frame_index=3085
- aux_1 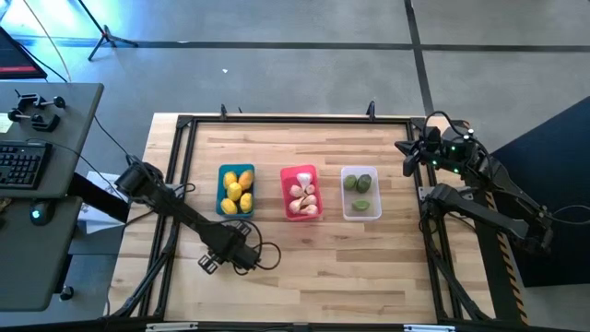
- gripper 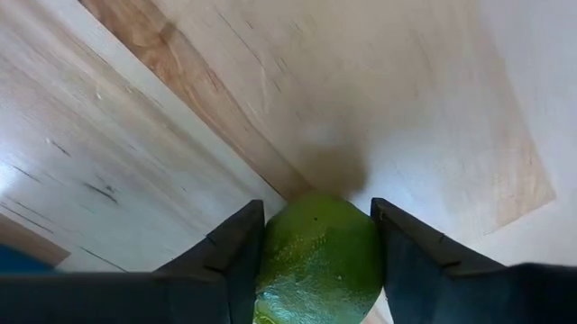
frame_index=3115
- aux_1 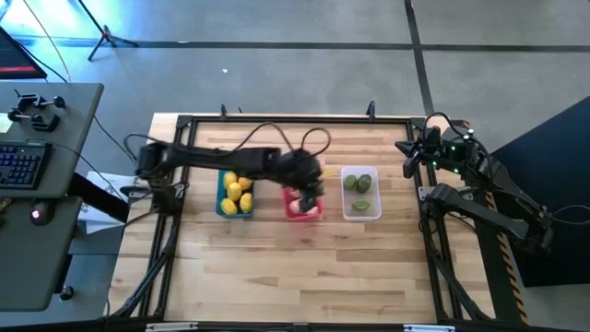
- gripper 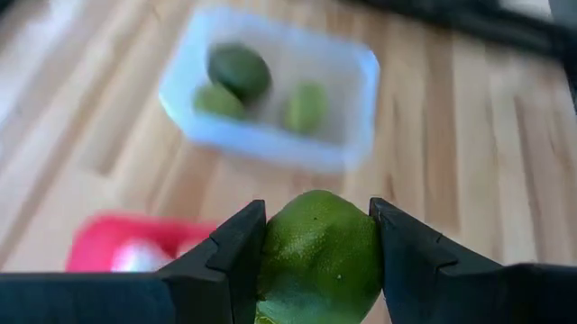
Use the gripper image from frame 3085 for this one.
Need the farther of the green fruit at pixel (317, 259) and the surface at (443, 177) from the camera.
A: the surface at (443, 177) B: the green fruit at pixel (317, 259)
A

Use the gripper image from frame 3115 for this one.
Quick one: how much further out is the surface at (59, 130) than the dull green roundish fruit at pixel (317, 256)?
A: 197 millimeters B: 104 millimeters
A

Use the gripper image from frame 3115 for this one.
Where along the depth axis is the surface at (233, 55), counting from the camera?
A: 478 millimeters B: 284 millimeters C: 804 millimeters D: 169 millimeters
B

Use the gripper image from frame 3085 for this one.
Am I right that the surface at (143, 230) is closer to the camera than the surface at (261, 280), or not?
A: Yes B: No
B

